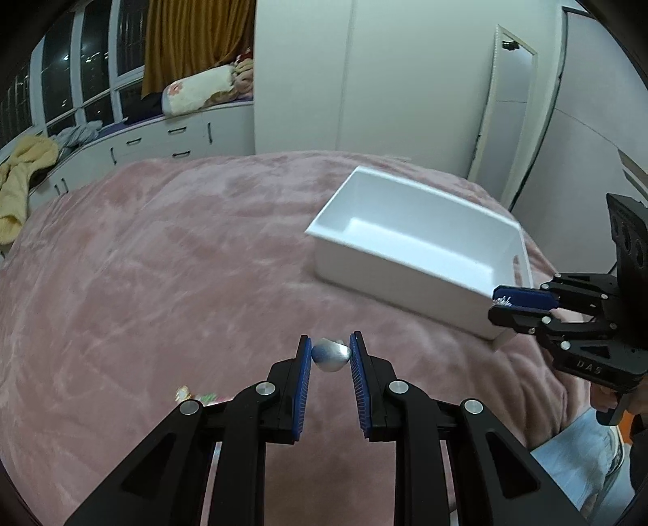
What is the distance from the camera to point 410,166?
59.8 cm

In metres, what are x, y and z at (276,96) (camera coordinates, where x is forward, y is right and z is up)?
(0.841, -0.212, 0.781)

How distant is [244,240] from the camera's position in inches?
14.84

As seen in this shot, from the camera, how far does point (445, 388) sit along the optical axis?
243 millimetres

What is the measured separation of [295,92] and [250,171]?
625mm

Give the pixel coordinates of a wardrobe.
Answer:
(324, 73)

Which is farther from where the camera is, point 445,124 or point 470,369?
point 445,124

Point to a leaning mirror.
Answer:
(510, 109)

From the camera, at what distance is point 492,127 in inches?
41.94

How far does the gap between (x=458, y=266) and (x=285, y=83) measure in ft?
3.242

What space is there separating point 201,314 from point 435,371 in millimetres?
292

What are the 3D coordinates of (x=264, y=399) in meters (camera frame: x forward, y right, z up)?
(0.073, -0.020, -0.040)

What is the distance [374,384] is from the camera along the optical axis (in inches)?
3.24

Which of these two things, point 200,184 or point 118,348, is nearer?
point 118,348

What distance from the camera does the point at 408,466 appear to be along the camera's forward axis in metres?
0.047

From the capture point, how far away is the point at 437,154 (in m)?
1.206

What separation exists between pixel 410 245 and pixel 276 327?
0.850 feet

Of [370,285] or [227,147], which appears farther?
[227,147]

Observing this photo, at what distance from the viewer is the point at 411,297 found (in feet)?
0.966

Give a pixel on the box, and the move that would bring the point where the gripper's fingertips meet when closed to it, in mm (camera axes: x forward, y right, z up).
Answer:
(413, 251), offset (263, 146, 80)
